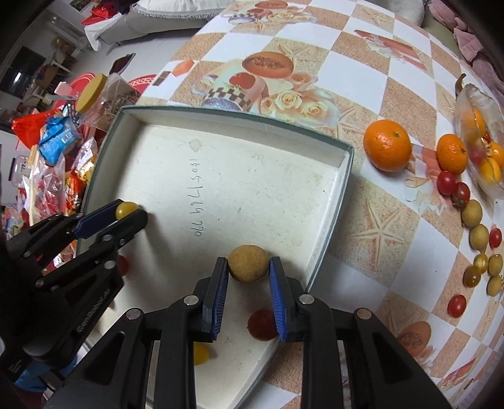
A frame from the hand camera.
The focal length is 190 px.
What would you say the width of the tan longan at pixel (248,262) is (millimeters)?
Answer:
approximately 25 mm
